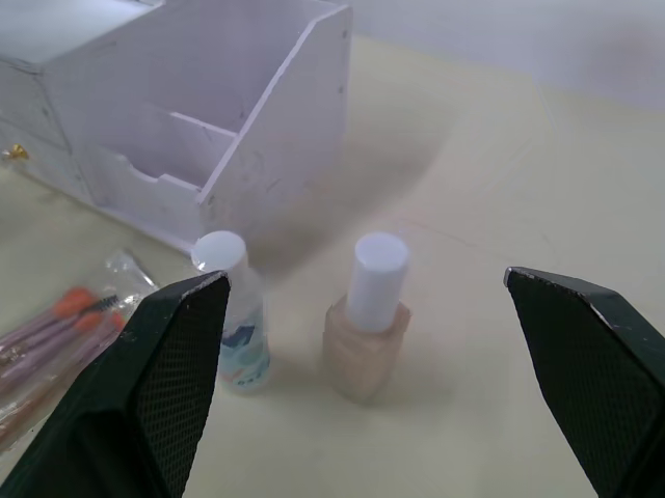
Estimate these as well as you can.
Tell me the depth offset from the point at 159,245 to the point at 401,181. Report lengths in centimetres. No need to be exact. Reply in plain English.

Around 8 cm deeper.

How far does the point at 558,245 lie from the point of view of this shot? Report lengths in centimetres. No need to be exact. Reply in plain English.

Somewhere near 34 cm.

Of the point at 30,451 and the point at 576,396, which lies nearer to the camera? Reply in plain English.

The point at 30,451.

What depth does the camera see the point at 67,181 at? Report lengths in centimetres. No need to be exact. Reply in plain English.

Around 32 cm.

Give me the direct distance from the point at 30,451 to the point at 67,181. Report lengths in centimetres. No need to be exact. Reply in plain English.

Roughly 33 cm.

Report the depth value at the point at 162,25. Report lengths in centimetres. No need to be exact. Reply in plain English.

About 30 cm.

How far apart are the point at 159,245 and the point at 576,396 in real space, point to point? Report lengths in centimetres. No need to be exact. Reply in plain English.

My estimate is 30 cm.

